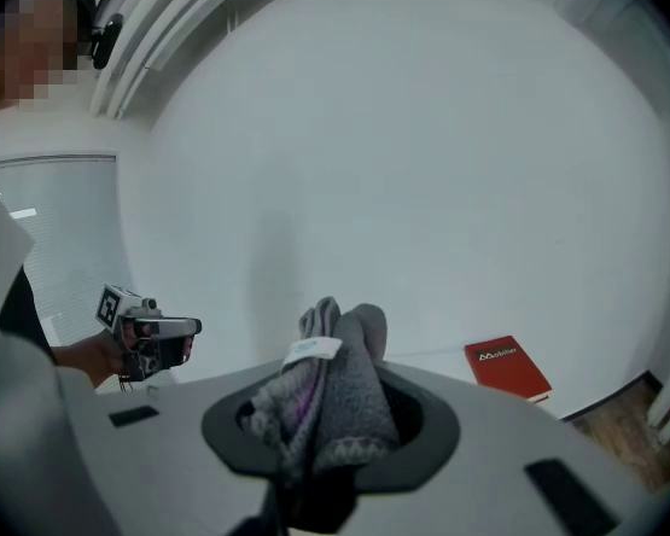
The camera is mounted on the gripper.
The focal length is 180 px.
Which one is less deep in the scene, the surface at (435, 116) or the surface at (250, 256)? Use a full sentence.
Answer:
Checking the surface at (435, 116) against the surface at (250, 256), the one with less depth is the surface at (435, 116).
Which one is less deep in the scene, the surface at (494, 304) or the surface at (271, 275)? Use a full sentence.
Answer:
Checking the surface at (494, 304) against the surface at (271, 275), the one with less depth is the surface at (494, 304).
Which one is less deep in the scene, the surface at (202, 367) or the surface at (306, 216)? Use a full sentence.
Answer:
Checking the surface at (202, 367) against the surface at (306, 216), the one with less depth is the surface at (306, 216).
Checking: how far is the surface at (298, 363) from my camera right now? Use a full sentence.
Answer:
The z-distance from the camera to the surface at (298, 363) is 6.6 cm.
Quick check: how far is the surface at (202, 367) from the surface at (306, 216)? Reply in plain English.
Answer:
Straight-line distance, the surface at (202, 367) to the surface at (306, 216): 117.4 cm.
